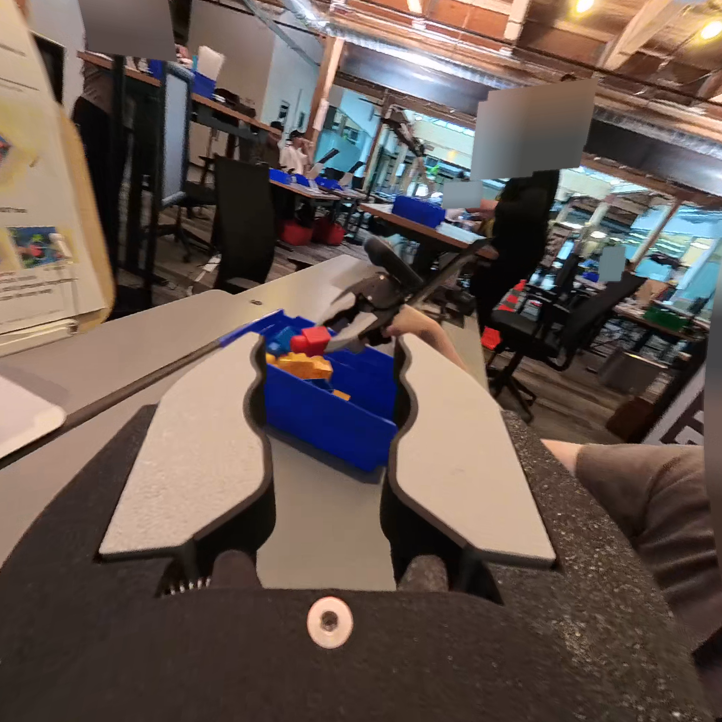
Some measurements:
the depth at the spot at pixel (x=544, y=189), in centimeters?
roughly 191.2 centimeters

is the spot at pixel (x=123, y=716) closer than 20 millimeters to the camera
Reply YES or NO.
NO

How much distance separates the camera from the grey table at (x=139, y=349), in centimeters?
roughly 60.1 centimeters

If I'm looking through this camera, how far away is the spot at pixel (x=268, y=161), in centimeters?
roughly 429.1 centimeters

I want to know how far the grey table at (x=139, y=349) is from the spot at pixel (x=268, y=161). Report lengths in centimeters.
roughly 441.1 centimeters

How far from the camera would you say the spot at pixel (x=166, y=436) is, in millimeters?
roughly 79 millimeters

